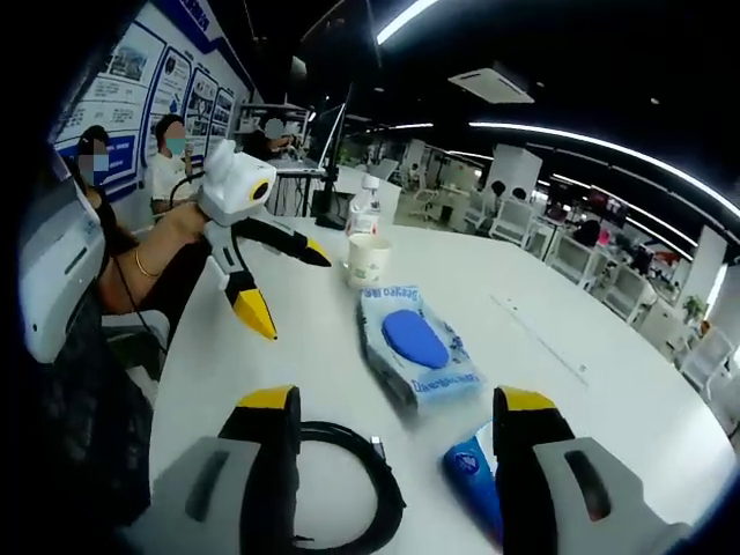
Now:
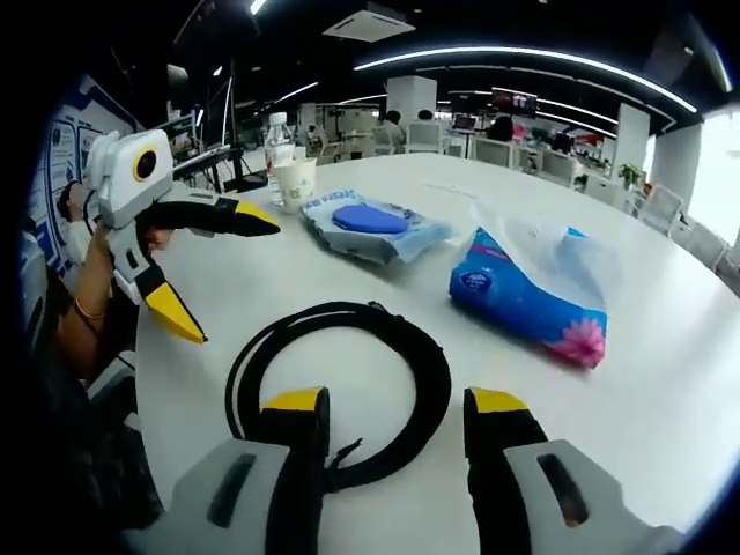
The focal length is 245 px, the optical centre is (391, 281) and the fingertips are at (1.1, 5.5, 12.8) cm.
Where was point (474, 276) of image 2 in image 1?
[467, 459]
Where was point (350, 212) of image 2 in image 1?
[402, 325]
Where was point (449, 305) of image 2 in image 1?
[440, 467]
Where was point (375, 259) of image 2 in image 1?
[399, 393]
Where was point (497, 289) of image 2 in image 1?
[479, 477]
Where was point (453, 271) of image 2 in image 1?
[453, 446]
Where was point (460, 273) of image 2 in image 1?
[457, 452]
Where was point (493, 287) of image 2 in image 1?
[477, 474]
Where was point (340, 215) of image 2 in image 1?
[391, 326]
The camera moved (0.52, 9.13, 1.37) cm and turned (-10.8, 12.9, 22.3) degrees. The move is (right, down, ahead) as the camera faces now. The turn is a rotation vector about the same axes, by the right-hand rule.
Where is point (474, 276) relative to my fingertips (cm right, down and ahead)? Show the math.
Same point in image 1: (467, 459)
Lens distortion: too large to triangulate
Depth ≈ 17.8 cm
Right of the camera ≈ 6.3 cm
Down from the camera ≈ -0.3 cm
Offset = (right, down, depth) - fingertips = (6.3, -0.3, 17.8) - (1.1, 5.5, 12.8) = (5.2, -5.8, 5.0) cm
If I closed now, would that point be between the fingertips? no
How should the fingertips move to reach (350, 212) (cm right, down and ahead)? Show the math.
Same point in image 1: (402, 325)
Lens distortion: small
Corrected for the turn = (402, 325) rotated by (10.8, -12.9, -22.3) degrees = (355, 283)
Disparity in y = 283 - 212 = 71 px
Pixels from centre = 283 - 281 = 2 px
Depth = (focal length × move down - pixels from centre × move ahead) / disparity = (245 × 9.13 - 2 × 1.37) / 71 = (2236.85 - 2.74) / 71 = 2234.11 / 71 = 31.5 cm
Right of the camera ≈ -5.4 cm
Down from the camera ≈ -9.2 cm
Offset = (right, down, depth) - fingertips = (-5.4, -9.2, 31.5) - (1.1, 5.5, 12.8) = (-6.5, -14.7, 18.7) cm
If I closed now, would that point be between the fingertips? no
